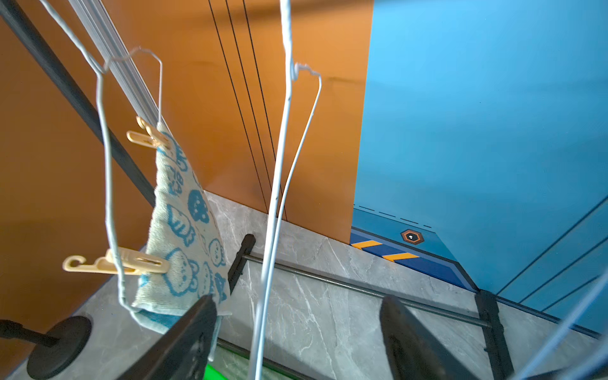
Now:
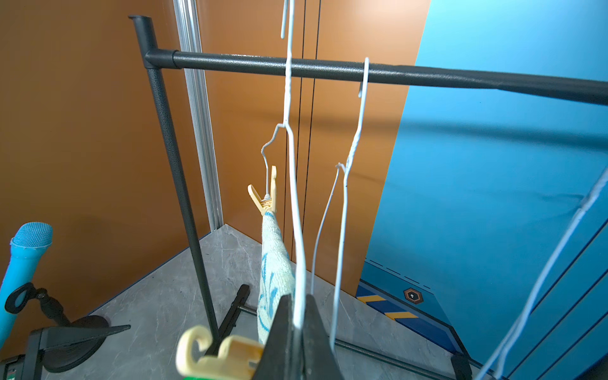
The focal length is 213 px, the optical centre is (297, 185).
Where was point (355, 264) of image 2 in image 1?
[344, 213]
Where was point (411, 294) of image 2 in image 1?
[410, 236]
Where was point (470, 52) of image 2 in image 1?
out of view
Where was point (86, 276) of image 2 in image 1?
[50, 281]
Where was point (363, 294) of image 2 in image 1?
[357, 241]
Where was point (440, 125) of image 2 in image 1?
out of view
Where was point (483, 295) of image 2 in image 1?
[497, 227]
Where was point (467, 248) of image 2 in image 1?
[478, 175]
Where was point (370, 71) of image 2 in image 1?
out of view
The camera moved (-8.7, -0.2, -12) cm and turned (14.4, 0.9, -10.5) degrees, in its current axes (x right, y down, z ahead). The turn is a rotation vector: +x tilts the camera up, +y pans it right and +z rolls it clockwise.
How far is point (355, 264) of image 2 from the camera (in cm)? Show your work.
In image 1: (344, 213)
Lens distortion: small
Without the rotation = (344, 213) rotated by (-14.4, -0.9, 10.5) degrees = (332, 279)
Disparity in x = 332 - 355 = -23 px
Pixels from centre = 332 - 297 = 35 px
Depth = (focal length × move right - pixels from centre × move ahead) / disparity = (213 × (-8.7) - 35 × (-12)) / (-23) = (-1853.1 - (-420)) / (-23) = -1433.1 / (-23) = 62.3 cm
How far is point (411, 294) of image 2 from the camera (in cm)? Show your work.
In image 1: (410, 236)
Lens distortion: small, but non-square pixels can throw off triangulation
Estimated depth ≈ 55.6 cm
